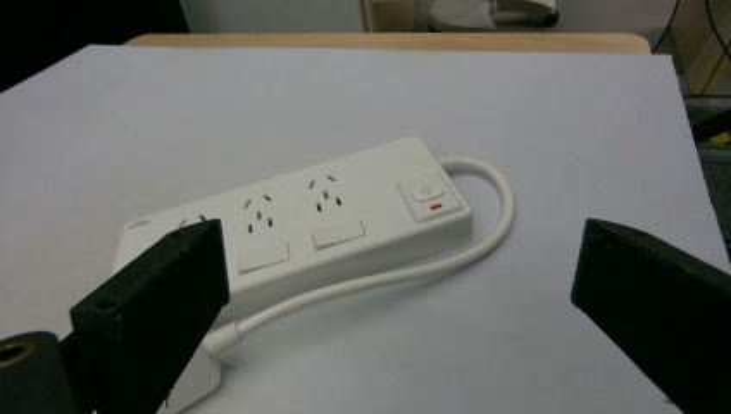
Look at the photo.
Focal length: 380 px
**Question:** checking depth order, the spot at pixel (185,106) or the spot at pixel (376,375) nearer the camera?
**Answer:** spot at pixel (376,375)

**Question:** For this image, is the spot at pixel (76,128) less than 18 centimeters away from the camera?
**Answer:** Nope

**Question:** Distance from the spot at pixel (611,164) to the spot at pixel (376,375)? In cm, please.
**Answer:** 20.9

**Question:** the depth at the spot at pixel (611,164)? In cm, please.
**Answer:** 25.3

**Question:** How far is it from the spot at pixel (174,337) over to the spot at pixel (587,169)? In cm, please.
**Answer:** 26.6

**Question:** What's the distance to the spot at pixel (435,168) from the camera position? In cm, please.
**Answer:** 24.2

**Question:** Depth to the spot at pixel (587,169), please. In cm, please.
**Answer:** 25.3

